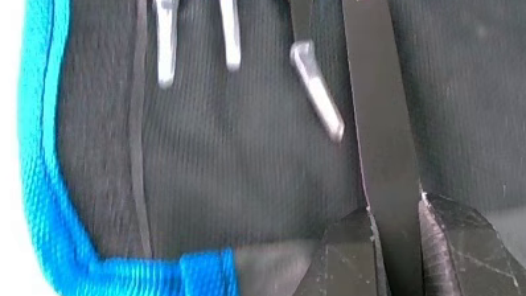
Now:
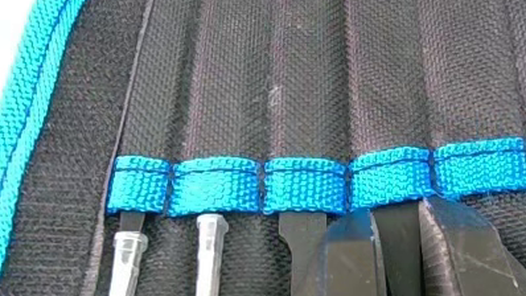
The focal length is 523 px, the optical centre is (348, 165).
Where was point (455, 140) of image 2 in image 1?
out of view
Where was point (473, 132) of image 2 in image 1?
out of view
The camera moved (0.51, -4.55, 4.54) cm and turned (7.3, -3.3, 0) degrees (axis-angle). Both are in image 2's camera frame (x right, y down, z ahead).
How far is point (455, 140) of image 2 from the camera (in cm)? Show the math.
In image 1: out of view, so can't triangulate
Depth: about 10.4 cm
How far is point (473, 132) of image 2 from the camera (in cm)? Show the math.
In image 1: out of view, so can't triangulate
Depth: about 10.4 cm
